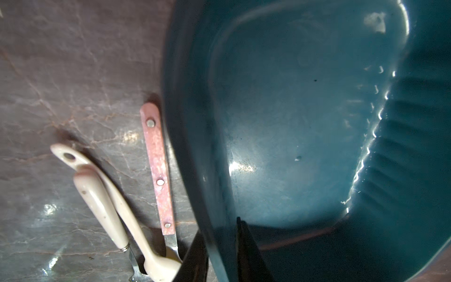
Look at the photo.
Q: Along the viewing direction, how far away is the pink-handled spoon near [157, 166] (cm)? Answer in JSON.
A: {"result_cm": 11.8}
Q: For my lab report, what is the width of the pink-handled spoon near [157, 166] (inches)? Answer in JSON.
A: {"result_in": 0.5}
